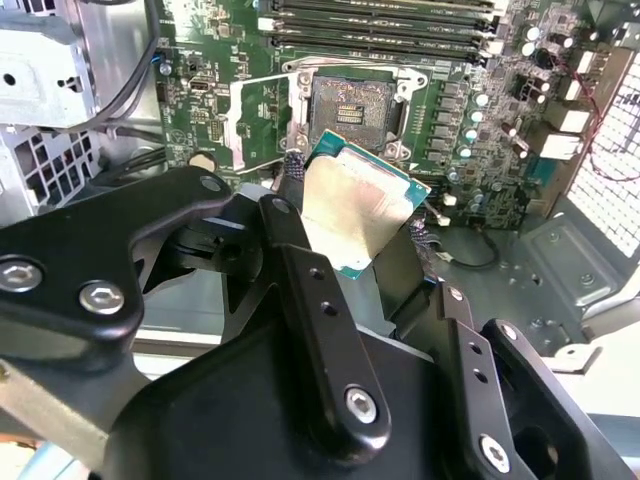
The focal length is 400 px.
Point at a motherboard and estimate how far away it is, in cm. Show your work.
Location: (454, 90)
Endpoints: (161, 114), (590, 114)
Apparent span = 590 − 161 = 429 px
Actual span ≈ 30.4 cm
Depth = focal length × actual span ÷ apparent span = 400 × 30.4 ÷ 429 = 28.3 cm
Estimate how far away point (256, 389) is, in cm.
6.3
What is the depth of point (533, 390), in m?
0.095
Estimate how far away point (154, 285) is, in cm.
9.6
